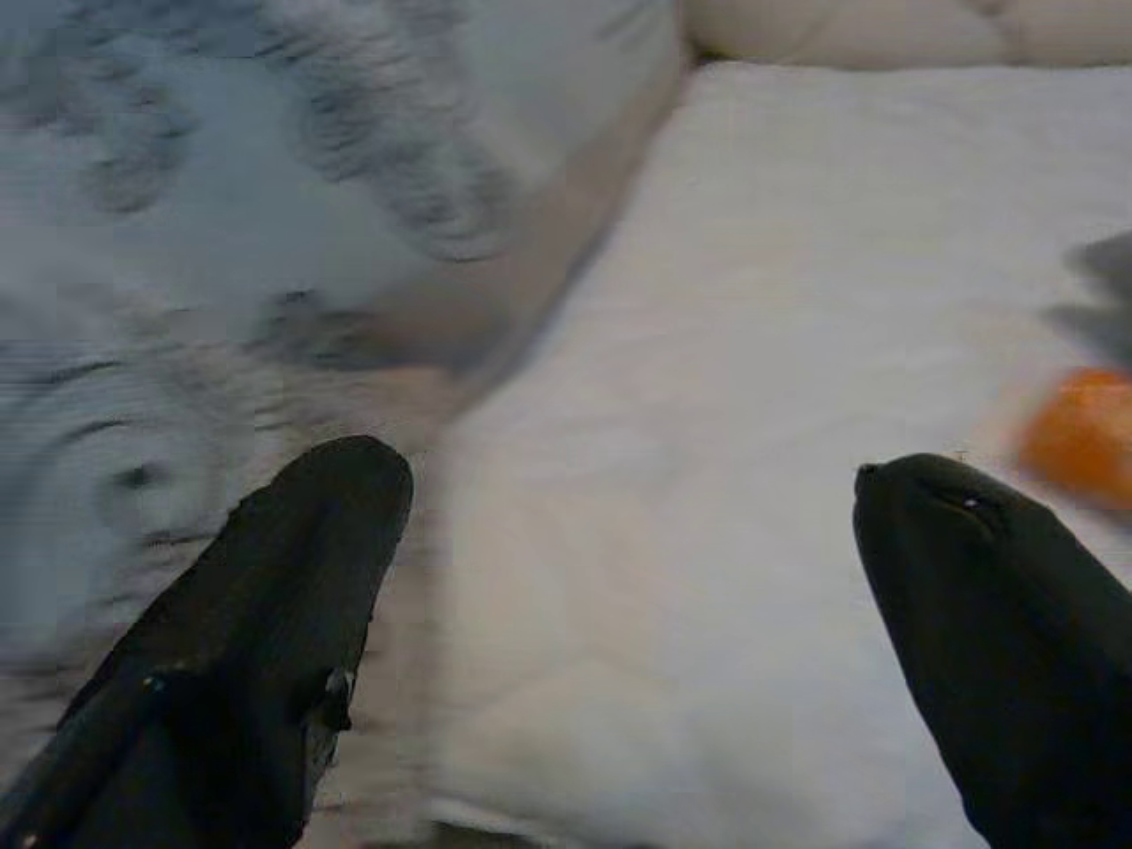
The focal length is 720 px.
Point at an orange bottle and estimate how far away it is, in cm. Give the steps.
Pixel: (1083, 435)
Endpoints: (1074, 372), (1074, 497)
Size in pixels = 497 - 372 = 125 px
Actual size ~ 6.1 cm
Distance = focal length * actual size / size in pixels = 720 * 6.1 / 125 = 35.1 cm
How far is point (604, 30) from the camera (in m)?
0.63
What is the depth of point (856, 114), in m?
0.86
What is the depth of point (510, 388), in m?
0.45
